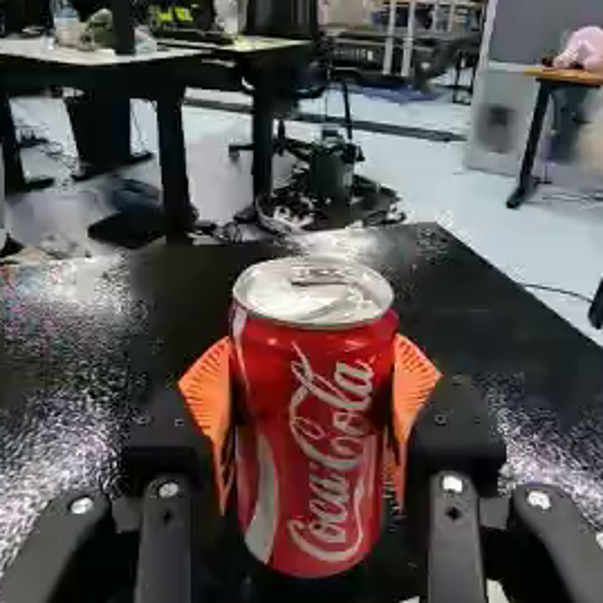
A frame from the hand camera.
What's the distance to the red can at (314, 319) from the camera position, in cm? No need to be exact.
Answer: Around 16 centimeters.
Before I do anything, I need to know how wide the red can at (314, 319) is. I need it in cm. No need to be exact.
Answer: Around 4 centimeters.
